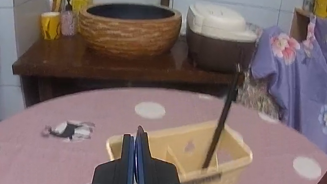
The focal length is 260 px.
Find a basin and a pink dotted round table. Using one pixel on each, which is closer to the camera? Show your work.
Basin: pixel (131, 32), depth ≈ 80.6 cm
Pink dotted round table: pixel (16, 172), depth ≈ 39.0 cm
Depths: 39.0 < 80.6
Closer: pink dotted round table
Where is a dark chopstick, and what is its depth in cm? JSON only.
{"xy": [224, 117], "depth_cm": 29.0}
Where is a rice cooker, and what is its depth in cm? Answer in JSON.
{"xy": [220, 36], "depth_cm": 75.6}
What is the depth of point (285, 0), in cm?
118.6
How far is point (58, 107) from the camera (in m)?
0.590
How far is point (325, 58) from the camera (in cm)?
93.7
